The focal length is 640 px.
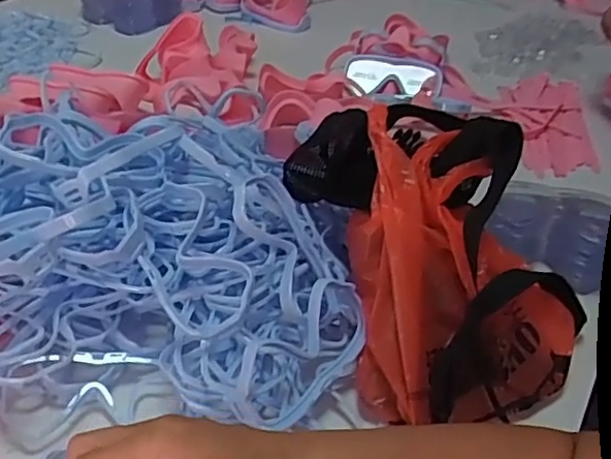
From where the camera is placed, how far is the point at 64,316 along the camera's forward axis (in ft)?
1.834

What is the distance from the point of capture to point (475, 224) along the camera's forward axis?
54.3 cm

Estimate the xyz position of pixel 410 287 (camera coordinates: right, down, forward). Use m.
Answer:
(0.088, 0.049, 0.538)

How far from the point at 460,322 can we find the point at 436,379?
0.053 meters

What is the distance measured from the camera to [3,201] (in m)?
0.593

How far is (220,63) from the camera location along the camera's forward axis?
1.004 metres

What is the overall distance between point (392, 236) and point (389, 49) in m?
0.572

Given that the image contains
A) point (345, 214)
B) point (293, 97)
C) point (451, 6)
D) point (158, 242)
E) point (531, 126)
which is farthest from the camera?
point (451, 6)

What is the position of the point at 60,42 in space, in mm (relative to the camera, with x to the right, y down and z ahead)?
(-430, -327, 1129)

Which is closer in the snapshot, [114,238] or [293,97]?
[114,238]

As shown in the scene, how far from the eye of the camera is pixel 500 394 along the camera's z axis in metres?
0.561

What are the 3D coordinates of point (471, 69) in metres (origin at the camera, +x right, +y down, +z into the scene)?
(0.306, -0.295, 1.189)

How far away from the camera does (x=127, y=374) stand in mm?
579

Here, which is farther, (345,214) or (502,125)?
(345,214)

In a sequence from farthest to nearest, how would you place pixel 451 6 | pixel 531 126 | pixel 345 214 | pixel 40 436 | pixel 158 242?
pixel 451 6 > pixel 531 126 > pixel 345 214 > pixel 158 242 > pixel 40 436

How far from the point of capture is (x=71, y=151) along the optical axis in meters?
0.603

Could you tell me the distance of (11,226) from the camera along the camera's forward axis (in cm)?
54.6

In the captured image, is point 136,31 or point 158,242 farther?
point 136,31

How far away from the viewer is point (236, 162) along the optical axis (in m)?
0.659

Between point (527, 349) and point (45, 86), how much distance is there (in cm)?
68.6

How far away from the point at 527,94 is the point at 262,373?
721 millimetres

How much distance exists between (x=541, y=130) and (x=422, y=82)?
0.193 meters

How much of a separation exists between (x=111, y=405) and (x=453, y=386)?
0.957ft
